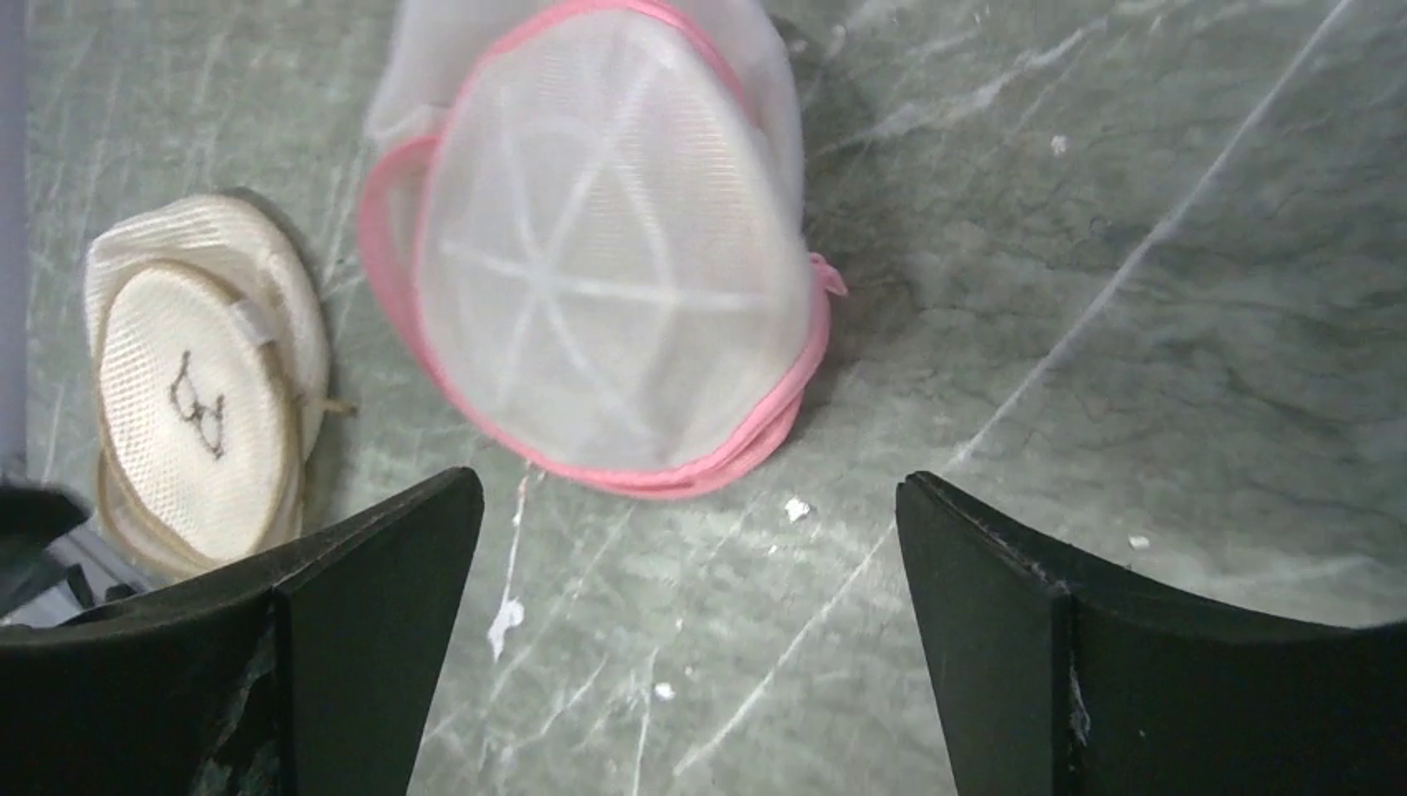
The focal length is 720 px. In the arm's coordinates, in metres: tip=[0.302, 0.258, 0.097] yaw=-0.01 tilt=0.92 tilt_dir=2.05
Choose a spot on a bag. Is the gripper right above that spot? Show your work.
Bag: at (598, 281)
Spot straight below the gripper: (850, 433)
Offset right in the picture ≈ -0.055 m
Offset up in the picture ≈ 0.045 m
Picture right, in the arm's axes = (cos(yaw), sin(yaw)) = (cos(-0.01), sin(-0.01)) = (1.000, -0.010)
Picture up, in the arm's axes = (-sin(yaw), cos(yaw)) = (0.010, 1.000)
Move = offset right * picture right + offset up * picture up = -0.055 * (1.000, -0.010) + 0.045 * (0.010, 1.000) = (-0.055, 0.046) m
New position = tip + move = (0.302, 0.258) + (-0.055, 0.046) = (0.247, 0.304) m
Length of the move = sqrt((-0.055)^2 + 0.046^2) = 0.072 m
Lined up (within 0.02 m)? 0.072 >= 0.02, so no
